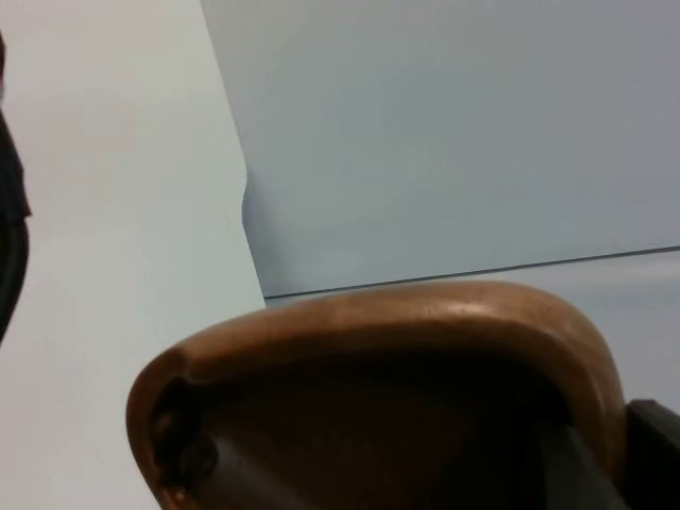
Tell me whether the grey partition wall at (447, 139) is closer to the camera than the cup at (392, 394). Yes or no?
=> no
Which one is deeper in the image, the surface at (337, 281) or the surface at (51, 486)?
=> surface at (337, 281)
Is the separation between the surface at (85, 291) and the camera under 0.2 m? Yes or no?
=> no
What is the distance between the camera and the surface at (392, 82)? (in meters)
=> 0.546
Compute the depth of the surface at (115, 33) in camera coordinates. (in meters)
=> 0.518
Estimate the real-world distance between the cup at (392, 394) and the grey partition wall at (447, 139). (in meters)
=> 0.454
